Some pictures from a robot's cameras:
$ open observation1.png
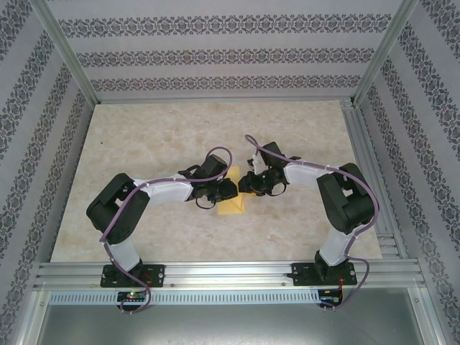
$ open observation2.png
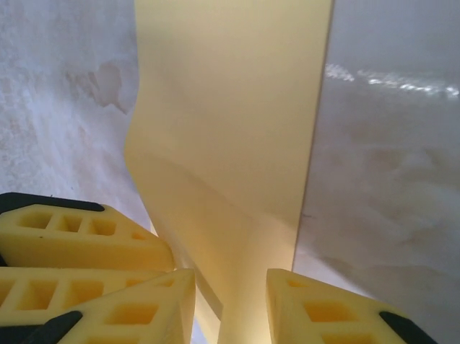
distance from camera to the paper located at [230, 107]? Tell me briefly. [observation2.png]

Depth: 0.109 metres.

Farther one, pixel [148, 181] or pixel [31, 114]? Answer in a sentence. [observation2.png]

Pixel [31, 114] is the more distant one.

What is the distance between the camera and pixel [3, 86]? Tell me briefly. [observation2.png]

Maybe 0.309 metres.

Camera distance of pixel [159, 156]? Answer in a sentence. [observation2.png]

The depth is 0.148 metres.

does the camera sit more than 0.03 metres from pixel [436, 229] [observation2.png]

yes

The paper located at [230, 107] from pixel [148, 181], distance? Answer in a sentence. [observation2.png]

I'd say 0.076 metres.

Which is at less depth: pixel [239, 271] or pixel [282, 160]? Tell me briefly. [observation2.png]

pixel [282, 160]

